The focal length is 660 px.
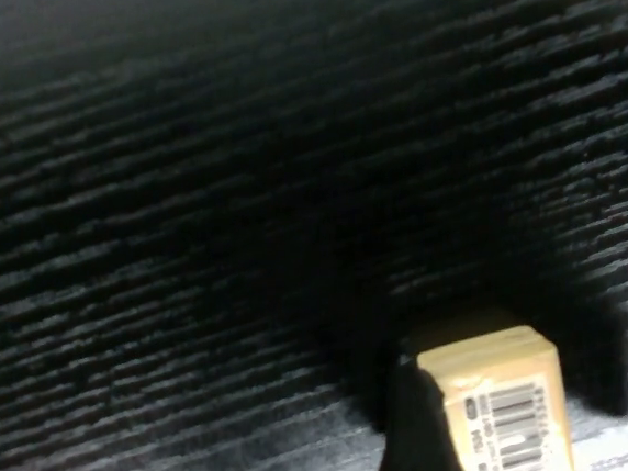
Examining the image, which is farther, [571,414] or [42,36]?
[571,414]

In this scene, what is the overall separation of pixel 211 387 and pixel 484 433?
0.045m

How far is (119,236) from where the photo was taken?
104mm

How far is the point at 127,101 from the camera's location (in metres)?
0.101

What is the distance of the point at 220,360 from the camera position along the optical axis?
11.0 centimetres

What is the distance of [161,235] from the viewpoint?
0.345 feet

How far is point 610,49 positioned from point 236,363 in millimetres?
78

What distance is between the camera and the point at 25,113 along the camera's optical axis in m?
0.100

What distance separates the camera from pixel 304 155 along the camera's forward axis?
0.346 feet

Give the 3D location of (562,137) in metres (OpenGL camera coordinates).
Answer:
(0.040, 0.016, -0.110)

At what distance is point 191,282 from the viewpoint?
0.107 meters

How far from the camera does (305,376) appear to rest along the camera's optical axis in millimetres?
112

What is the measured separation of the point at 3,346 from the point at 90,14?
5.3 cm

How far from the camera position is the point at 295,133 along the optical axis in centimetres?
10.5

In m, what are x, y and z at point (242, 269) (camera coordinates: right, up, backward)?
(-0.012, -0.006, -0.108)

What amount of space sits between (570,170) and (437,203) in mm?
22

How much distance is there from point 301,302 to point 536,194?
0.139 feet

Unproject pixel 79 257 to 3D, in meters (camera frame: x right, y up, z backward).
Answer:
(-0.037, -0.003, -0.104)

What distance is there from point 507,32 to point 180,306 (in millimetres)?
67
